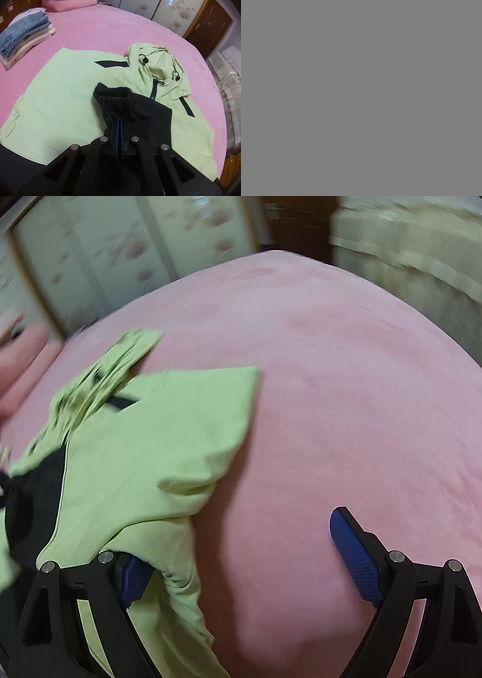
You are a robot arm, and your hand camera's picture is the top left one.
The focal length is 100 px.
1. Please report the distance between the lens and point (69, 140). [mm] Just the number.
116
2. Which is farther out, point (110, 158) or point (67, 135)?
point (67, 135)
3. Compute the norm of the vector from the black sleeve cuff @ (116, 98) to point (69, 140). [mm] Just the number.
94
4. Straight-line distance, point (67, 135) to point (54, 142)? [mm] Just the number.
25
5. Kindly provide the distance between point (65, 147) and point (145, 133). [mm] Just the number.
121
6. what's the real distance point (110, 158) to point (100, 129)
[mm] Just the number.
79
